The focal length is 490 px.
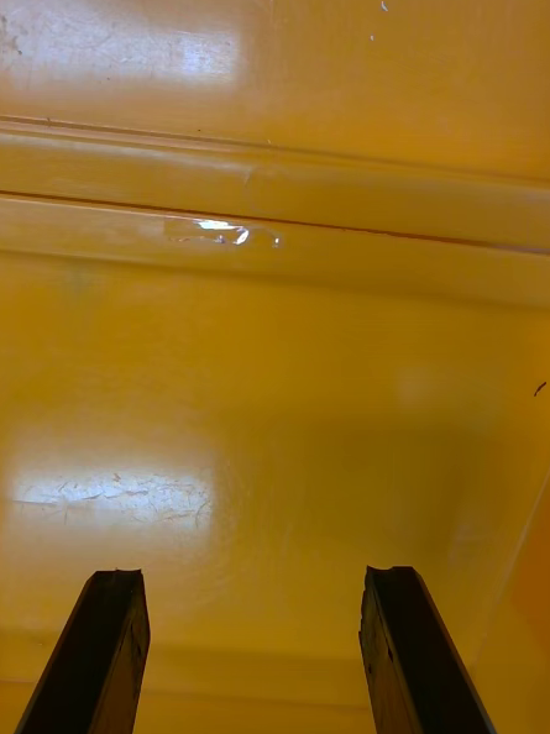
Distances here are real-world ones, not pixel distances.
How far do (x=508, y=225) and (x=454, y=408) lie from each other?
3.20 inches

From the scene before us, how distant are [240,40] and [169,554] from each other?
0.761 ft

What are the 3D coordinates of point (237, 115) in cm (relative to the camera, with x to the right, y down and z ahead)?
(-1.4, -9.3, 17.6)

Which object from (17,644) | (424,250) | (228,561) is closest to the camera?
(424,250)

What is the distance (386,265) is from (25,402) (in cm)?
17.0

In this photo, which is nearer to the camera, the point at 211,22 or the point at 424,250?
the point at 211,22

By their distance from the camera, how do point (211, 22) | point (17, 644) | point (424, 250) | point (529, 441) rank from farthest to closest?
point (17, 644) → point (529, 441) → point (424, 250) → point (211, 22)

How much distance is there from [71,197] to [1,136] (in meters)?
0.031

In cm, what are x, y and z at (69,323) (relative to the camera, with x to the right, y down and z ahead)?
(-8.8, -1.9, 20.3)

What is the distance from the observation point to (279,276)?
197 millimetres

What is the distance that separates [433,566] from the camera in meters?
0.257

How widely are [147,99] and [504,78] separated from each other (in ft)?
0.426

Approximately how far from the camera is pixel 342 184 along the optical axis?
18.4cm

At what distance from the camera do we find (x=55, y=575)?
0.835 feet

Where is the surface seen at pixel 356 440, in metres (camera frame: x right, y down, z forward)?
(0.038, 0.034, 0.228)

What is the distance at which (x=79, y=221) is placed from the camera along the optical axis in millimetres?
183

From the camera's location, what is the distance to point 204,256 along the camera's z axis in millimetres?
193

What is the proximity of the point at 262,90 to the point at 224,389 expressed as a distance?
0.120 m

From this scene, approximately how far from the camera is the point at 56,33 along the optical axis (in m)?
0.164

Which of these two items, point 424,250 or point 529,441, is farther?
point 529,441

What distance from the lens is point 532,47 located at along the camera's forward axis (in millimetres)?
170

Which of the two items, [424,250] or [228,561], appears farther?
[228,561]

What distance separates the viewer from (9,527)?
0.796 feet
